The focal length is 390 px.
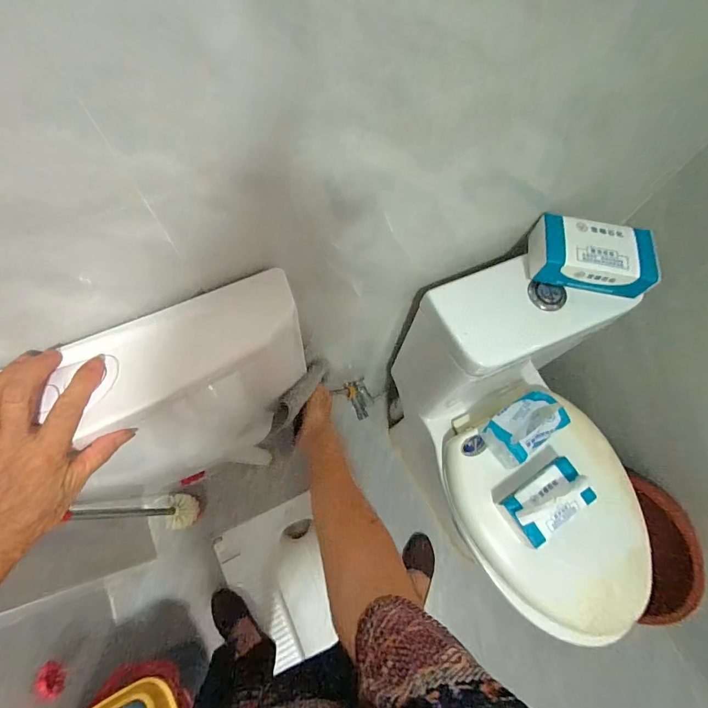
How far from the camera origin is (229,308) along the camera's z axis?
1.156ft

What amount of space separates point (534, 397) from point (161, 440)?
0.933 metres

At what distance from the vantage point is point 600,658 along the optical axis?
0.996m

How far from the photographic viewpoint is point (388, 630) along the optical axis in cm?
26.5

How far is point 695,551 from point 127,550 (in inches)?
53.41

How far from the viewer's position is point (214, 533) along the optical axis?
109.5 cm

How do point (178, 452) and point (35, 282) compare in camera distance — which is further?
point (178, 452)

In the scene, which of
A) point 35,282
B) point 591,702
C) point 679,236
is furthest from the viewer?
point 591,702

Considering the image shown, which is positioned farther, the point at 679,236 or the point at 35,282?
the point at 679,236

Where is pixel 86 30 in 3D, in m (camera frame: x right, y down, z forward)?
(-0.119, -0.144, 0.173)

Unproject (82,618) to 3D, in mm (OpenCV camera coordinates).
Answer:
(-672, 654, 961)

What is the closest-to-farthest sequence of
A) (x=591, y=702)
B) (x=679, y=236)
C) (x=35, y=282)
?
(x=35, y=282), (x=679, y=236), (x=591, y=702)

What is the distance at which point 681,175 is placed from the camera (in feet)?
2.261

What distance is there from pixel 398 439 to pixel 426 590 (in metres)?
0.405

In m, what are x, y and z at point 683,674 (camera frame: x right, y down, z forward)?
(0.842, 0.819, 0.992)

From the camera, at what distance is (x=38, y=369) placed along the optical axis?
304 mm

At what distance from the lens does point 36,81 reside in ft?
0.589

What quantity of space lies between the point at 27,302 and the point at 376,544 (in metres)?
0.355

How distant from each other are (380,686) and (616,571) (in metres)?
0.751

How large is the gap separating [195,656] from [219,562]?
0.214 m

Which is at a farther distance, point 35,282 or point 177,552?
point 177,552

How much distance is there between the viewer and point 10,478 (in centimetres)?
28.3

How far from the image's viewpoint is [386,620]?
10.75 inches
